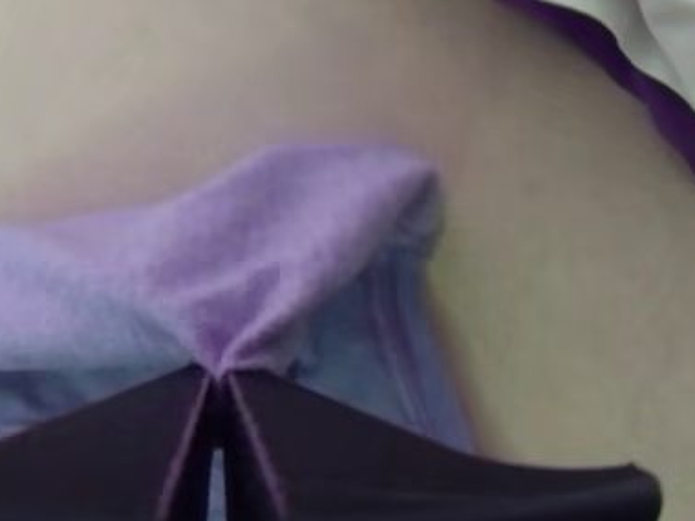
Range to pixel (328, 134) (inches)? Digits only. 8.0
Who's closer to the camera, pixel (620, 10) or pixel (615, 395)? pixel (620, 10)
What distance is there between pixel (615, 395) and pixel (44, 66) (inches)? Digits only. 9.4
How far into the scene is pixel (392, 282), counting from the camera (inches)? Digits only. 7.5
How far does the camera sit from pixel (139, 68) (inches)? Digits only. 8.2
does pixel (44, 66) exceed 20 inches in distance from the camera No.
